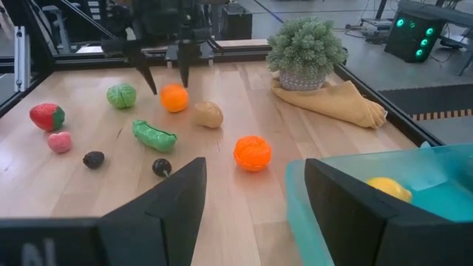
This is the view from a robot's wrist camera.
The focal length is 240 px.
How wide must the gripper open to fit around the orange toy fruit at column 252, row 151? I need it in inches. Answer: Maybe 2.0 in.
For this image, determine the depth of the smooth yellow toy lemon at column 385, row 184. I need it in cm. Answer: It's about 26.6 cm away.
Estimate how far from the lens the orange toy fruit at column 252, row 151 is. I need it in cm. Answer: That's 32.2 cm.
